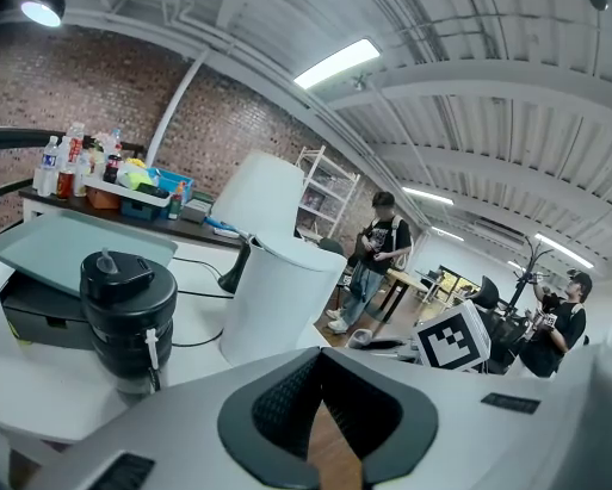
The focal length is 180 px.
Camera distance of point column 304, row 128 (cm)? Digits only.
297.8

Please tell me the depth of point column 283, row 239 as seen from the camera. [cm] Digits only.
29.7

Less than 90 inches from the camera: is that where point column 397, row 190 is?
No

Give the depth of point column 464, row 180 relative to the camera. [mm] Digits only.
2809

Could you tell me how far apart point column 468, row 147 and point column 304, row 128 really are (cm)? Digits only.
277.3

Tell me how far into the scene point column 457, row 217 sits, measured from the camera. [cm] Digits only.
375.0

